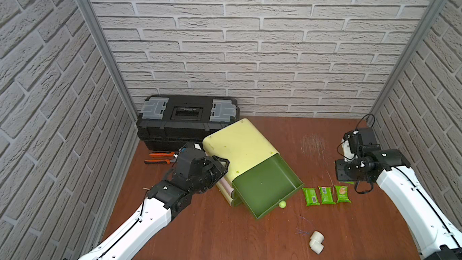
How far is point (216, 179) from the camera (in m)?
0.702
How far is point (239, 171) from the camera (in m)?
0.775
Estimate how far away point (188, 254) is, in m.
0.831
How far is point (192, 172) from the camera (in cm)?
58.4
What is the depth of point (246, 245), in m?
0.852
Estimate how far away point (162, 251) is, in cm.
83.5
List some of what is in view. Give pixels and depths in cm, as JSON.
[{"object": "black plastic toolbox", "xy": [164, 123], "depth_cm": 97.2}, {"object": "white plastic pipe elbow", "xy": [317, 239], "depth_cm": 83.6}]
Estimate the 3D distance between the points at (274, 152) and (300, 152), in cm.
32.4
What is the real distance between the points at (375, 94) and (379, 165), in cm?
75.1
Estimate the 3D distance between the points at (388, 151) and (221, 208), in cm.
60.4
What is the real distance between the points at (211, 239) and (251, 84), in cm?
68.1
